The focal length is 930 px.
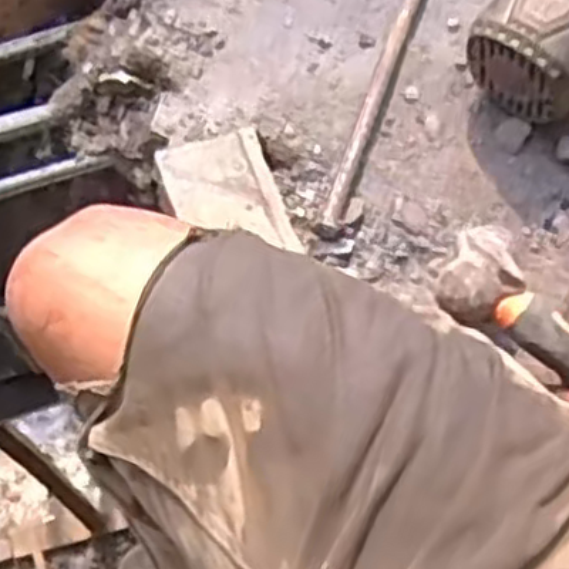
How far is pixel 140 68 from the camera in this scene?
0.650 m

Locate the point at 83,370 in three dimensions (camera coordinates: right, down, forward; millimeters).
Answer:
(-107, 46, 486)

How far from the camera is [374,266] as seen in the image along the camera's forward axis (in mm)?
600

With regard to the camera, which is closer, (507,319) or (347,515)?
(347,515)

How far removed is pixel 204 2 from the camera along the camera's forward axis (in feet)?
2.201

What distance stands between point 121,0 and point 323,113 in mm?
178

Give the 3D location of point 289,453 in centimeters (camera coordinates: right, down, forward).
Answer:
(0.2, 7.9, 43.4)

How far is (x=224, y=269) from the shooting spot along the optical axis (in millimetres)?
484

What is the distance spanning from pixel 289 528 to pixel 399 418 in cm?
7.1

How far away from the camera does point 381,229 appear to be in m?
0.607

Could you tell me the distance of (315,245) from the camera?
60.2 cm

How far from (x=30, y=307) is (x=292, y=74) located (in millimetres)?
261

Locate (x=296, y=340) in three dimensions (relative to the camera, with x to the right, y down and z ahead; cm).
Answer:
(0.6, 2.7, 45.4)

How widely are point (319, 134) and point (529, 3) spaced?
15.1 centimetres

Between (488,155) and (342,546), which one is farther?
(488,155)

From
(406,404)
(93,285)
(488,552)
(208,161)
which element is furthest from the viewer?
(208,161)

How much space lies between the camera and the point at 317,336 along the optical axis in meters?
0.454

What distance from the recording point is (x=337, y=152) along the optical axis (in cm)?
63.1

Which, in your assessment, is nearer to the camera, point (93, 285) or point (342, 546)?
point (342, 546)

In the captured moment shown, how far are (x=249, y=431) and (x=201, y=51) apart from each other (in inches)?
12.43

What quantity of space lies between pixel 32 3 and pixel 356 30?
25.8 cm

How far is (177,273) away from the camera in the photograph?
48.0 centimetres

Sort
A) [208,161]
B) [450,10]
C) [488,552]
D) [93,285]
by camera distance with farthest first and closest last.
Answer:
[450,10] → [208,161] → [93,285] → [488,552]
